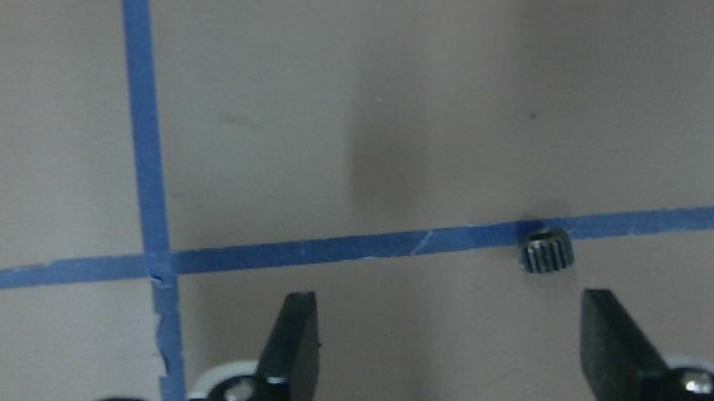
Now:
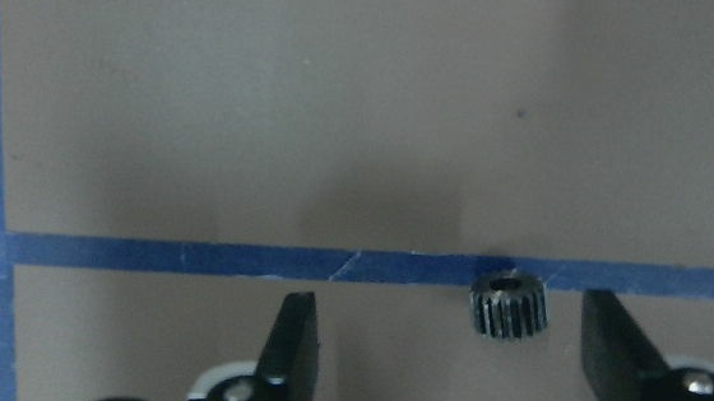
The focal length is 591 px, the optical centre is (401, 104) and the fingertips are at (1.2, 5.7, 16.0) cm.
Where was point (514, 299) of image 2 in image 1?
[551, 243]
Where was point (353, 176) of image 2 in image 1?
[419, 175]
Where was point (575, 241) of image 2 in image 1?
[585, 201]
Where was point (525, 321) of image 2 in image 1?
[560, 258]
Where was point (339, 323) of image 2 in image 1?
[420, 286]
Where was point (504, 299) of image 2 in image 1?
[543, 244]
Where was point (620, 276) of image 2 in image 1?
[621, 223]
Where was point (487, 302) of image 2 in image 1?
[531, 248]
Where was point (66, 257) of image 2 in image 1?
[217, 265]
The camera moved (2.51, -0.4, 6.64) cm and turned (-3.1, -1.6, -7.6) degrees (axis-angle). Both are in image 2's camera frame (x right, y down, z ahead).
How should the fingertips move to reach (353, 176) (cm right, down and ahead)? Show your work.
Same point in image 1: (419, 175)
Lens distortion: small
With the camera's turn undone = (419, 175) rotated by (3.1, 1.6, 7.6) degrees = (428, 146)
Shift in x = 428 - 353 = 75 px
Pixels from centre = 428 - 401 = 27 px
Depth = (focal length * move right - pixels from centre * move ahead) / shift = (591 * 2.51 - 27 * 6.64) / 75 = (1483.41 - 179.28) / 75 = 1304.13 / 75 = 17.4 cm
Right of the camera = (x - centre x) * depth / focal length = (353 - 401) * 17.4 / 591 = -1.4 cm
Down from the camera = (y - centre y) * depth / focal length = (176 - 104) * 17.4 / 591 = 2.1 cm
From the fingertips = (right, down, depth) - fingertips = (-1.4, 2.1, 17.4) - (1.2, 5.7, 16.0) = (-2.6, -3.6, 1.4) cm
Is that point where the fingertips would close? no
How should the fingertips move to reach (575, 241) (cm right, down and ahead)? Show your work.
Same point in image 1: (585, 201)
Lens distortion: small
With the camera's turn undone = (585, 201) rotated by (3.1, 1.6, 7.6) degrees = (589, 194)
Shift in y = 194 - 241 = -47 px
Pixels from centre = 194 - 104 = 90 px
Depth = (focal length * move down - pixels from centre * move ahead) / shift = (591 * (-0.4) - 90 * 6.64) / (-47) = (-236.4 - 597.6) / (-47) = -834 / (-47) = 17.7 cm
Right of the camera = (x - centre x) * depth / focal length = (575 - 401) * 17.7 / 591 = 5.2 cm
Down from the camera = (y - centre y) * depth / focal length = (241 - 104) * 17.7 / 591 = 4.1 cm
From the fingertips = (right, down, depth) - fingertips = (5.2, 4.1, 17.7) - (1.2, 5.7, 16.0) = (4.0, -1.6, 1.7) cm
Is that point where the fingertips would close? no
